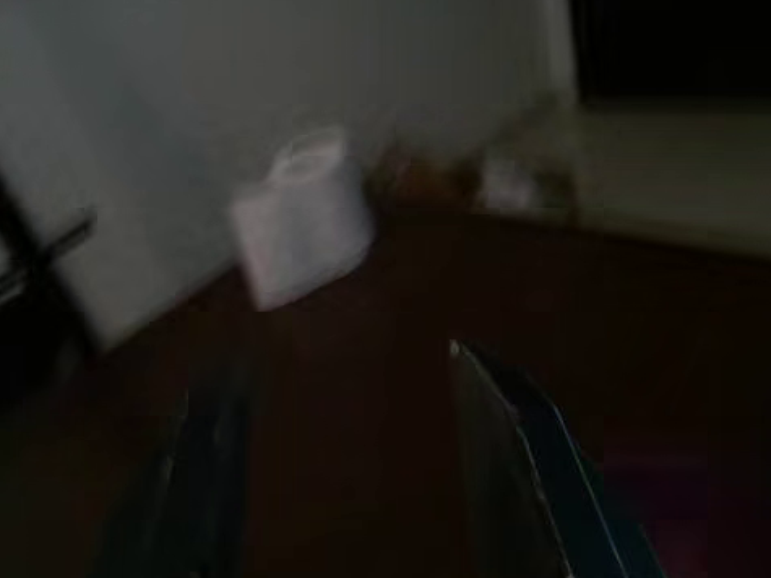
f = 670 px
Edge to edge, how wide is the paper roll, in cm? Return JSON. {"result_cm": 11.8}
